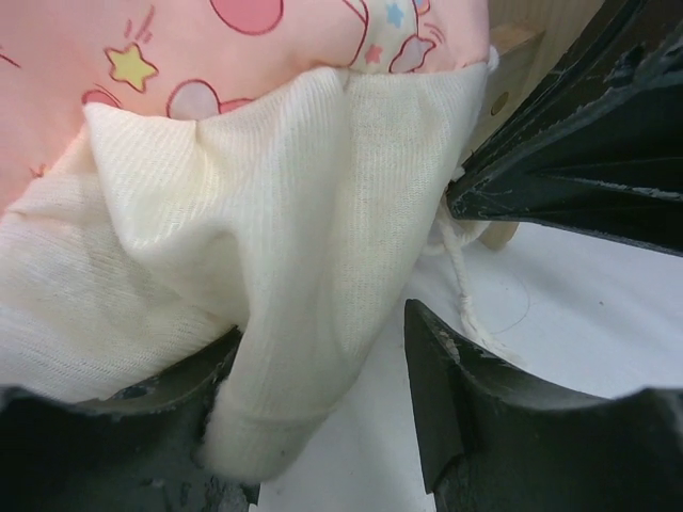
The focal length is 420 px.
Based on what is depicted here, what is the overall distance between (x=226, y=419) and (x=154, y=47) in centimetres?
8.2

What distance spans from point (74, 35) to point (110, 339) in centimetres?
6.7

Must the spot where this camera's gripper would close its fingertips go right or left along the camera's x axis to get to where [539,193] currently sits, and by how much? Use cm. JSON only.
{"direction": "right", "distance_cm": 6.2}

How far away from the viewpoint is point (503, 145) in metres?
0.126

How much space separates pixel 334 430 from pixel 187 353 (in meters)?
0.106

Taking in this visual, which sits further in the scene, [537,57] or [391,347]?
[391,347]

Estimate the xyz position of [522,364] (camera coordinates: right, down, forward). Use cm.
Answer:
(8.3, 5.2, 19.7)

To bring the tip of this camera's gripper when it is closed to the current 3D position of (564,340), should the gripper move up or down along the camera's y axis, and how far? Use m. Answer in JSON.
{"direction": "down", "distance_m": 0.023}

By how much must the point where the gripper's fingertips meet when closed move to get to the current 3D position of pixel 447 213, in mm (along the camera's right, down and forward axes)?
(41, -35, 13)

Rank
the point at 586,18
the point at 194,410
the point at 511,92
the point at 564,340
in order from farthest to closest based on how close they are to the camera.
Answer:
1. the point at 564,340
2. the point at 511,92
3. the point at 586,18
4. the point at 194,410

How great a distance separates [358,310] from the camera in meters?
0.097

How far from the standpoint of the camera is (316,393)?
0.094m

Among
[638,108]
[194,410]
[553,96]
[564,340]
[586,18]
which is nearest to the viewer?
[194,410]

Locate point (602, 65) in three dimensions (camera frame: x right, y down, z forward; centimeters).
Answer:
(5.8, -4.3, 9.4)

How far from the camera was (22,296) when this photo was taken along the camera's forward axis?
8.5cm

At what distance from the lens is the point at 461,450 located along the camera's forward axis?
0.076 metres

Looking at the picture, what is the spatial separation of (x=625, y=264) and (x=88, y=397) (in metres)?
0.251

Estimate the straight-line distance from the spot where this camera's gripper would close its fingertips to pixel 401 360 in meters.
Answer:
0.067

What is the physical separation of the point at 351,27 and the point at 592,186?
0.079 metres

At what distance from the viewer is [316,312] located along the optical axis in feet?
0.302

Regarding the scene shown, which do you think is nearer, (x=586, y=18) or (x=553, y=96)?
(x=553, y=96)

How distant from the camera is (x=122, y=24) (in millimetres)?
90

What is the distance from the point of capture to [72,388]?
0.088m

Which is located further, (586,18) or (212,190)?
(586,18)

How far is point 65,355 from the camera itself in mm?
88

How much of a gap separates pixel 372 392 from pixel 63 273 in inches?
5.54

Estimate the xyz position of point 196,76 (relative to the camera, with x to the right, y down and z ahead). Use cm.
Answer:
(-3.5, -4.2, 9.6)
